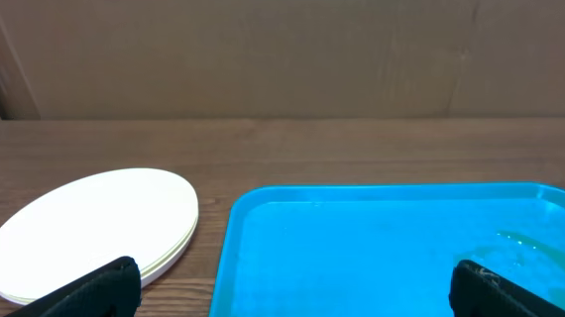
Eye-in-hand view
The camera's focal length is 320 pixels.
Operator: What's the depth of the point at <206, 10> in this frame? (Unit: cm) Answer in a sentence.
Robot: The depth of the point at <206, 10> is 53.2 cm.
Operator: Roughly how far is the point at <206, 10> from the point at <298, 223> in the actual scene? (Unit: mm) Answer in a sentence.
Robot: A straight line from the point at <206, 10> to the point at <298, 223> would be 388 mm long.
